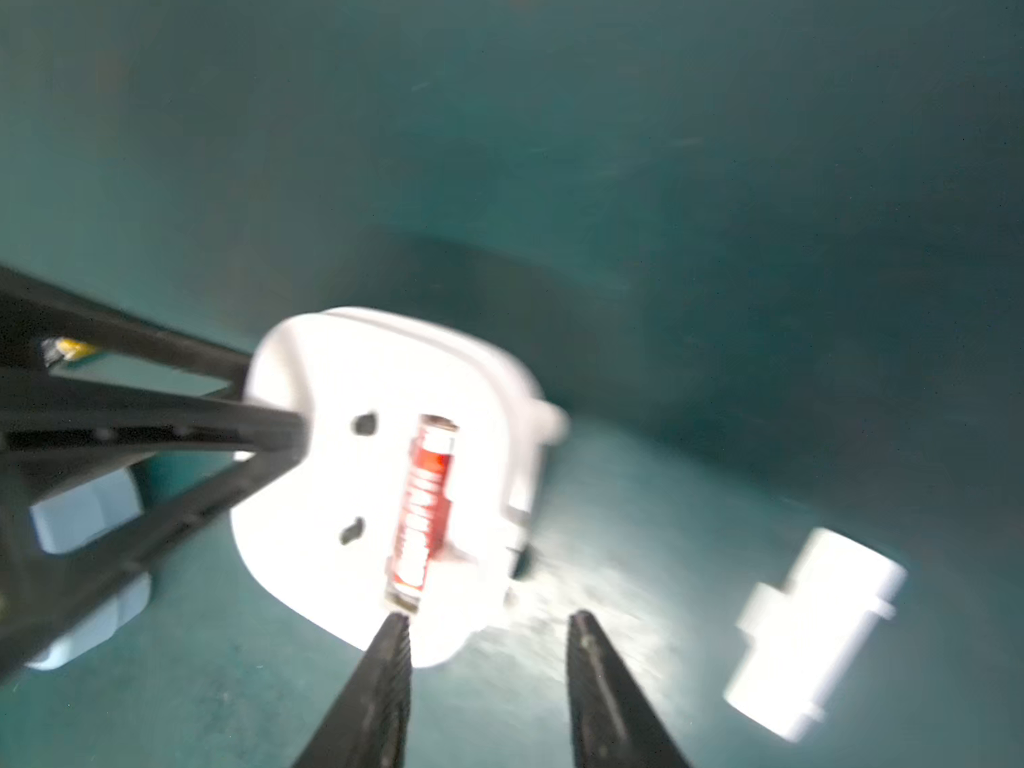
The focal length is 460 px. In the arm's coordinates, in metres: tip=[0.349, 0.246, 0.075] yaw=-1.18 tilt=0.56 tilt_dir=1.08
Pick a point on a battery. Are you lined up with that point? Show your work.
Battery: at (422, 520)
Spot straight below the gripper: (546, 538)
Error right in the picture ≈ -0.025 m
Error up in the picture ≈ 0.015 m
Picture right, in the arm's axes = (cos(yaw), sin(yaw)) = (cos(-1.18), sin(-1.18)) = (0.381, -0.925)
Picture up, in the arm's axes = (-sin(yaw), cos(yaw)) = (0.925, 0.381)
Move = error right * picture right + error up * picture up = -0.025 * (0.381, -0.925) + 0.015 * (0.925, 0.381) = (0.004, 0.029) m
New position = tip + move = (0.349, 0.246) + (0.004, 0.029) = (0.353, 0.275) m
Distance to move = sqrt(0.004^2 + 0.029^2) = 0.029 m
Lined up (within 0.02 m)? 0.029 >= 0.02, so no
